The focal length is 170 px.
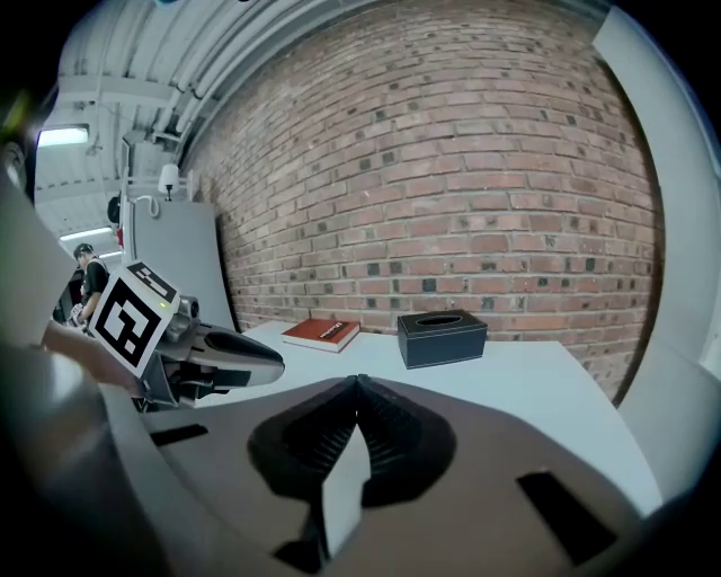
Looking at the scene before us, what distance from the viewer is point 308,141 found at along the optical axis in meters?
0.532

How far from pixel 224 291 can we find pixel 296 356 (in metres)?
0.778

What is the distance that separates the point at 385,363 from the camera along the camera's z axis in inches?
16.36

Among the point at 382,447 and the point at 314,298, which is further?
the point at 314,298

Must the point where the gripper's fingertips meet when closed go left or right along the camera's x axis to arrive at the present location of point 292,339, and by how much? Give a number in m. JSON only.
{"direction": "left", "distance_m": 0.232}

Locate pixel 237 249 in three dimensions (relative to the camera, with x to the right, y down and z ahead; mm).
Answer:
(-726, -236, 855)

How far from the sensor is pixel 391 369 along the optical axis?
391 millimetres

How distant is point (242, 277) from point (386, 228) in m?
0.872

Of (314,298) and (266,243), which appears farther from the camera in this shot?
(266,243)

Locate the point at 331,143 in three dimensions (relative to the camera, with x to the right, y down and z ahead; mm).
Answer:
(-107, -530, 501)

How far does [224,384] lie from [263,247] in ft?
2.564

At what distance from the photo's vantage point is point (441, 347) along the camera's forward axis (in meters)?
0.358

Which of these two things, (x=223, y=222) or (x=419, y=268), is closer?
(x=419, y=268)

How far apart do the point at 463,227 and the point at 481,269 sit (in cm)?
13.0

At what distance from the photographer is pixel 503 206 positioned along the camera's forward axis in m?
0.355

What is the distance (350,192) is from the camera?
0.521 meters

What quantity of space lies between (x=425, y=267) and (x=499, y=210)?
0.882 feet

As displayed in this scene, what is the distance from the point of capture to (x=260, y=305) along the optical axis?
85.9 cm

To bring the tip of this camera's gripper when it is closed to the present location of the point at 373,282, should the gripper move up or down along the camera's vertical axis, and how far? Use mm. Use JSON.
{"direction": "up", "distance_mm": 78}

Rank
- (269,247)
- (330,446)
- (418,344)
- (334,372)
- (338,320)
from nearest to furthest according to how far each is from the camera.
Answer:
(330,446)
(418,344)
(334,372)
(338,320)
(269,247)

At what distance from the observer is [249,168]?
0.689 meters

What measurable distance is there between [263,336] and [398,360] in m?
0.558

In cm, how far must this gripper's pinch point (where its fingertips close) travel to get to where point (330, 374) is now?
33.6

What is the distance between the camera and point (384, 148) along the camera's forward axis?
441 mm

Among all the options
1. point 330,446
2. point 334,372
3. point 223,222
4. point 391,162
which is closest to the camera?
point 330,446

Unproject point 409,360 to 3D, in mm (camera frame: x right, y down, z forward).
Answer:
(111, 162, 369)

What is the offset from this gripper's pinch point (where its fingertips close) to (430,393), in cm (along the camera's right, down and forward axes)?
(4.7, 0.6, -2.2)
